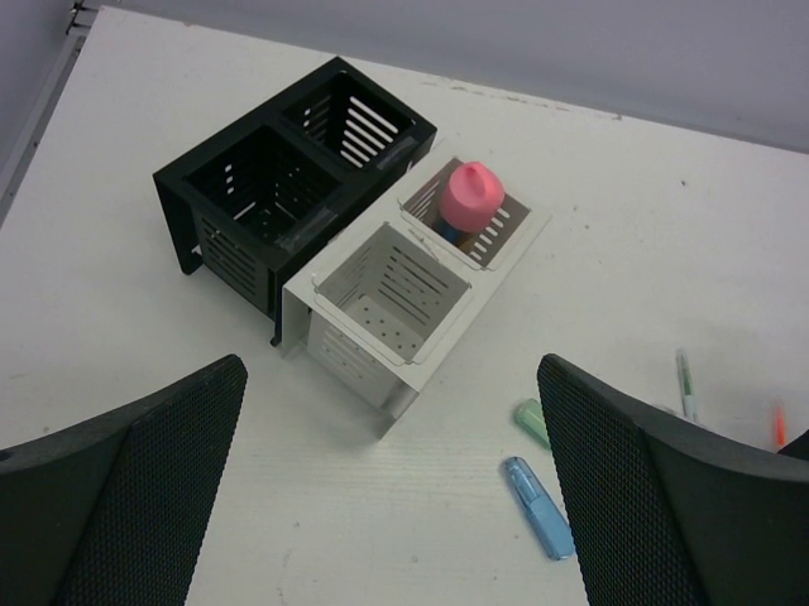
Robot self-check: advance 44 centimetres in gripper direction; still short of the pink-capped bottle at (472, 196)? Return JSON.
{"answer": false}
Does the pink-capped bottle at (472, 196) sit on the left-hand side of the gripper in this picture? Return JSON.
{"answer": false}
